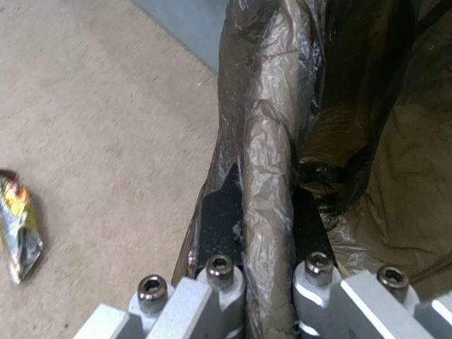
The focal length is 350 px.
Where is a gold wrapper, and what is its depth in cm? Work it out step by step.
Position in the image: (14, 215)
Edge pixels: (3, 169), (29, 270)
Apparent span = √((29 - 3)² + (270 - 169)²) = 104 px
Real span ≈ 17.2 cm
Distance = focal length × real span / apparent span = 350 × 17.2 / 104 = 57.9 cm
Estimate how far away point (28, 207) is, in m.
0.588
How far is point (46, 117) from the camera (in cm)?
74.1
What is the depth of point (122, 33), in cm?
86.1
